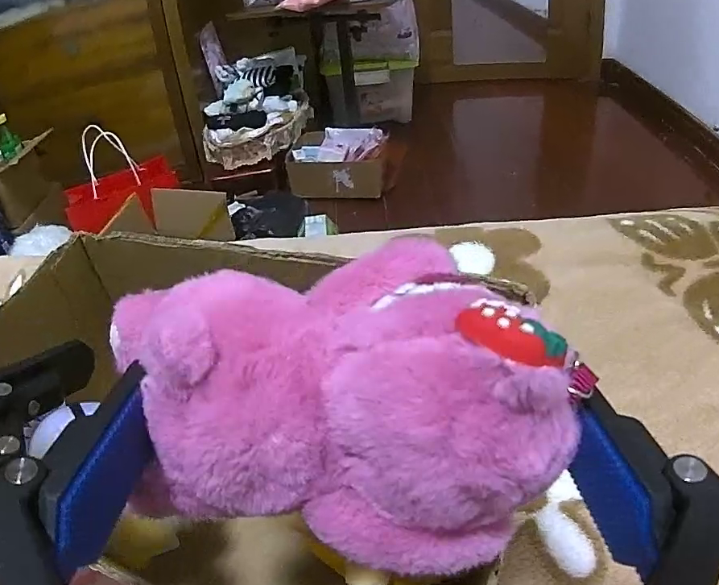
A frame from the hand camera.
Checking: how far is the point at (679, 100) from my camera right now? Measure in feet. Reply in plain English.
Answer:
The z-distance from the camera to the point at (679, 100) is 4.4 ft.
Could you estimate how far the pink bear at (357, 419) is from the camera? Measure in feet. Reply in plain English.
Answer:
The estimated depth of the pink bear at (357, 419) from the camera is 0.3 ft.
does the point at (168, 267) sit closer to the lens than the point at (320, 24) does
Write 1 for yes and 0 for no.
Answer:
1
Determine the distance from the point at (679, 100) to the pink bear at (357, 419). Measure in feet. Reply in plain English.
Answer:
The 3D distance between the point at (679, 100) and the pink bear at (357, 419) comes to 5.9 ft.
